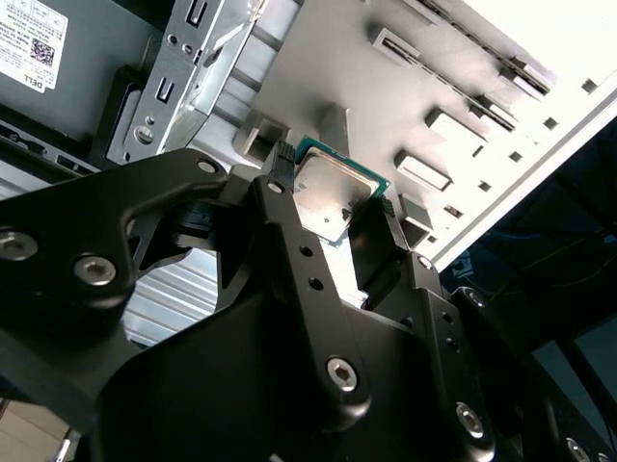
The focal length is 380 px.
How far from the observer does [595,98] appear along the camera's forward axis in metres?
0.337

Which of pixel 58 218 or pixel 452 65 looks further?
pixel 452 65

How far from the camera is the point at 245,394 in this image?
62 mm

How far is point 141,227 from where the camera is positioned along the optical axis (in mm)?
86

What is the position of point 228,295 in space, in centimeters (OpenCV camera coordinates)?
(-2.1, 1.8, 10.3)

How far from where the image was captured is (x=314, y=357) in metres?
0.065

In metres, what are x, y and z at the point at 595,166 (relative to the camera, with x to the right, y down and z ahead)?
(0.932, -0.201, 1.221)

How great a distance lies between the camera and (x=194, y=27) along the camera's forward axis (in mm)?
159

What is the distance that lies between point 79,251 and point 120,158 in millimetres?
150

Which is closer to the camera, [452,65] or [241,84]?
[452,65]

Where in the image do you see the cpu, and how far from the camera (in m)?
(328, 184), 0.145 m

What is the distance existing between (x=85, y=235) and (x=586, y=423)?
11.9 centimetres

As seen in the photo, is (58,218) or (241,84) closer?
(58,218)

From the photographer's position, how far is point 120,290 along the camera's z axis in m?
0.064

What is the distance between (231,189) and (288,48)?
0.250m

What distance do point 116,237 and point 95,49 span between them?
6.03 inches

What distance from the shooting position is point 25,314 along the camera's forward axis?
0.058 metres

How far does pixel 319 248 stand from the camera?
93 millimetres
